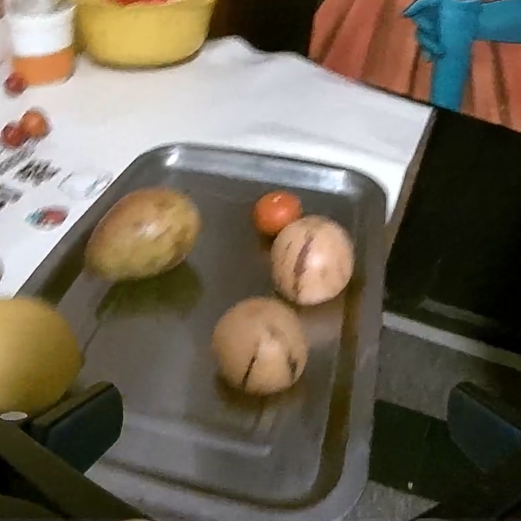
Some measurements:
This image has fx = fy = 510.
With pixel rows counted downward from the top edge, which has the smaller row number, the small red round fruit near (277, 207) or the speckled tan fruit near (258, 344)?
Options: the small red round fruit | the speckled tan fruit
=> the small red round fruit
In a y-up frame laid over the photo, is the y component of the offset vector from the speckled tan fruit near (258, 344) toward the small red round fruit near (277, 207) positive or negative?
Options: negative | positive
=> positive
In 'the speckled tan fruit near (258, 344) is ___ the camera than the small red round fruit near (277, 207)', which phrase, farther from or closer to, would make the sentence right?
Options: farther from | closer to
=> closer to
